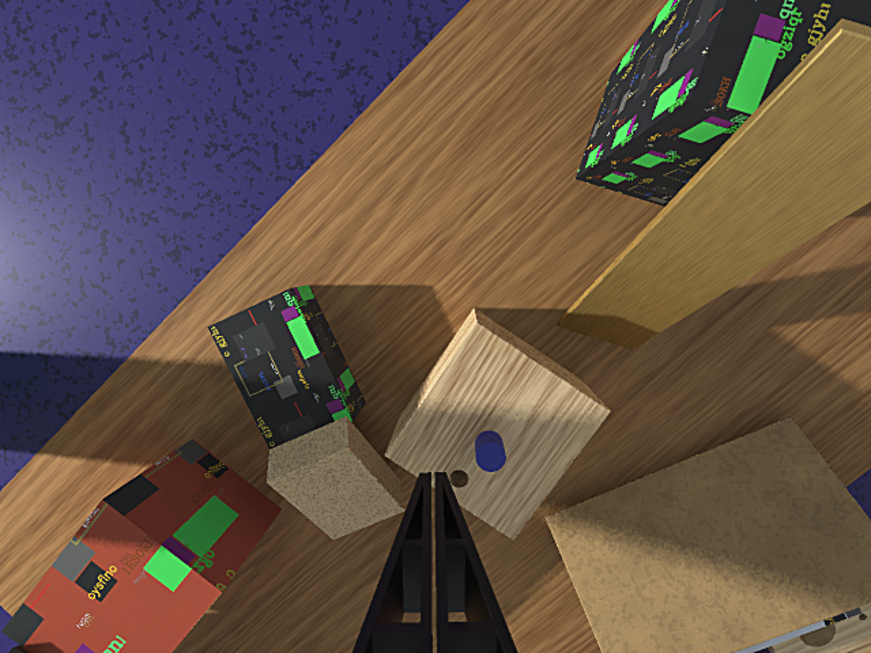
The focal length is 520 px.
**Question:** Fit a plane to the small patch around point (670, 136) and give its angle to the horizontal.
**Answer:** 90 deg.

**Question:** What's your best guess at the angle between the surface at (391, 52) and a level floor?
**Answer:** 0 deg.

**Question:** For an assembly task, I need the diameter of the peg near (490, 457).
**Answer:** 0.6 inches.

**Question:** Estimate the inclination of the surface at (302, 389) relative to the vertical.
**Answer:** 90 deg.

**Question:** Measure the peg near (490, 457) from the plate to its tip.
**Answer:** 0.7 inches.

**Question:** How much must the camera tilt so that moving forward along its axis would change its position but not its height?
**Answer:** 82 deg.

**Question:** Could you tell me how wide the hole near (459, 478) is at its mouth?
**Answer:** 0.4 inches.

